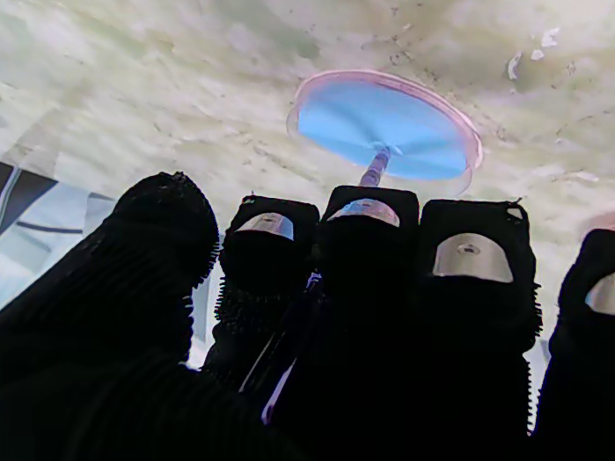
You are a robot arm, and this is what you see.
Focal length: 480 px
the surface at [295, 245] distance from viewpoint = 10.4 cm
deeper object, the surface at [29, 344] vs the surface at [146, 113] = the surface at [146, 113]
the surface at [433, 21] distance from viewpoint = 14.8 cm
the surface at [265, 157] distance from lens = 29.5 cm
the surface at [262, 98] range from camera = 23.2 cm
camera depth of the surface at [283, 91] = 22.0 cm
